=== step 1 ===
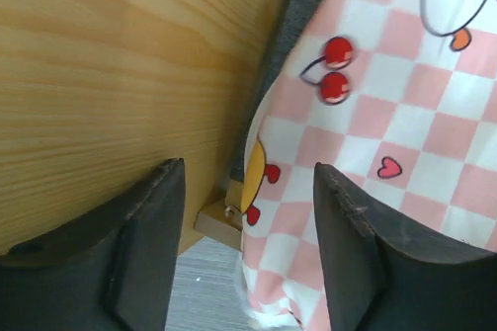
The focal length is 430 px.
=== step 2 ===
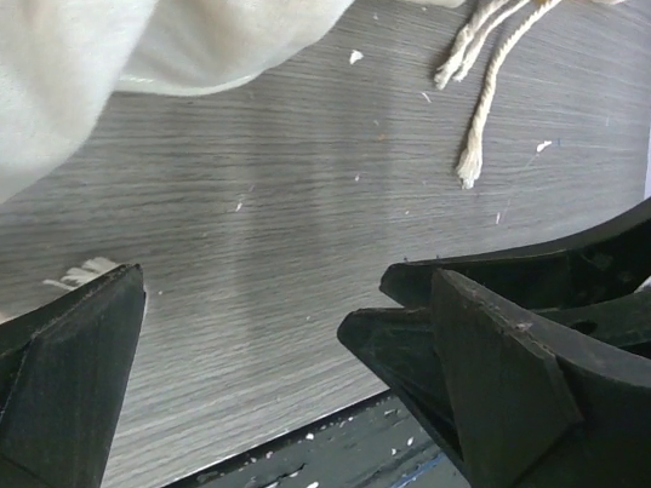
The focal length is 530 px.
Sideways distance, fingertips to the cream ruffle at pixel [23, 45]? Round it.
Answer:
left 4 cm
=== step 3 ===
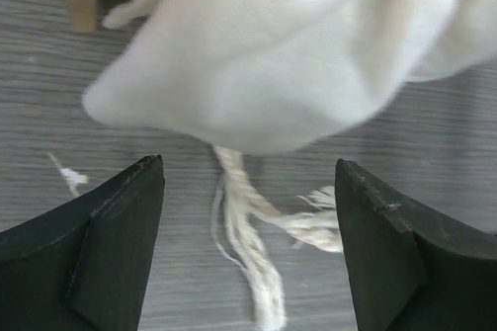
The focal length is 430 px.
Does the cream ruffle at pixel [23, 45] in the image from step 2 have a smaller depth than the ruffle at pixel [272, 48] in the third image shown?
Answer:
yes
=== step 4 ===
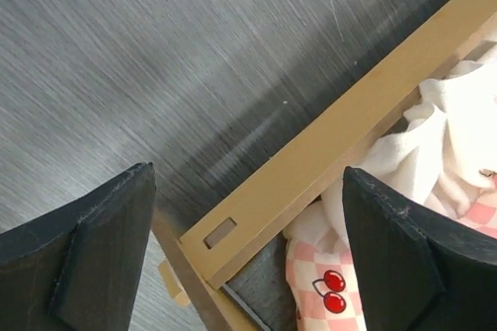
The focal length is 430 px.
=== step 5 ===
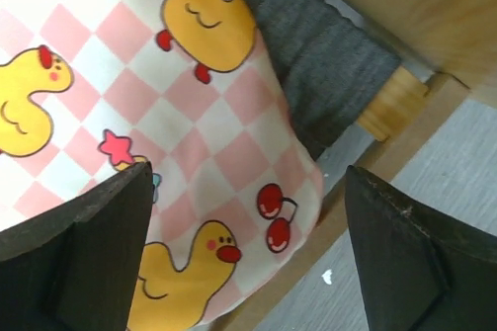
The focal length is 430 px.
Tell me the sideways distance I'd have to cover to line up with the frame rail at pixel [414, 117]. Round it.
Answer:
right 6 cm
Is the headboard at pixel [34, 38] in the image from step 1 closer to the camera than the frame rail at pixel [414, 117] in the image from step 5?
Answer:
yes
